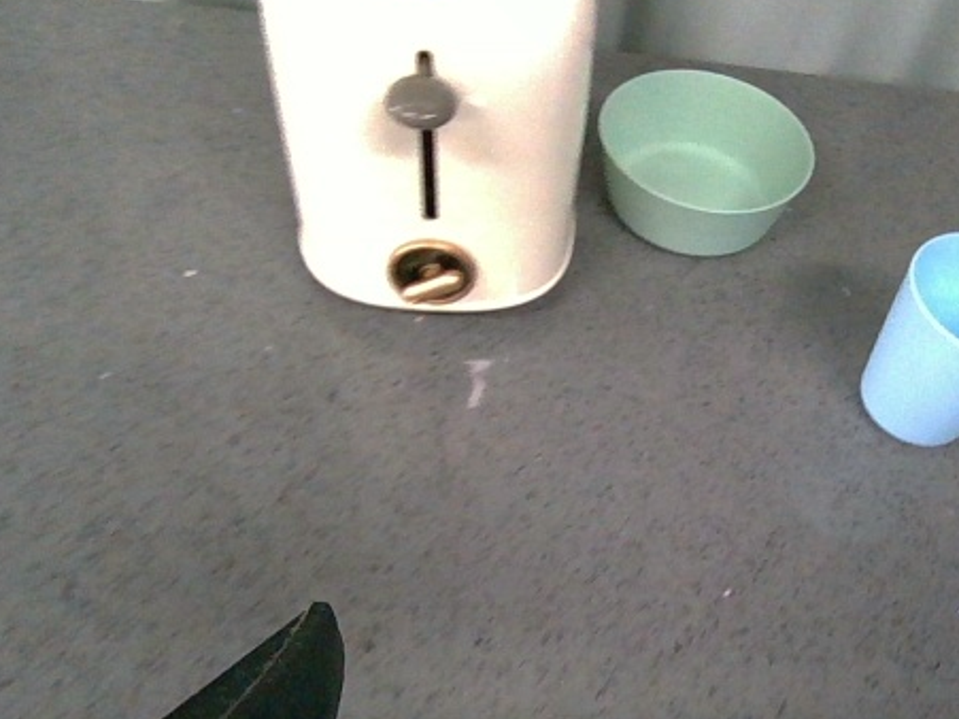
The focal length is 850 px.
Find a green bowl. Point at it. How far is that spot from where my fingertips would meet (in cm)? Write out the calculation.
Where the fingertips would meet: pixel (671, 639), depth ≈ 10.2 cm
Green bowl: pixel (709, 156), depth ≈ 51.5 cm
Forward = object depth - fingertip depth = 51.5 - 10.2 = 41.3 cm
Right of the fingertips ≈ 5.9 cm
Down from the fingertips ≈ -20.7 cm
Straight-line distance = sqrt(forward^2 + right^2 + down^2) = sqrt(41.3^2 + 5.9^2 + (-20.7)^2) = 46.6 cm
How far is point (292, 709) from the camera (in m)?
0.09
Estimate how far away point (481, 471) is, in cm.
37.9
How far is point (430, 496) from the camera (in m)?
0.37
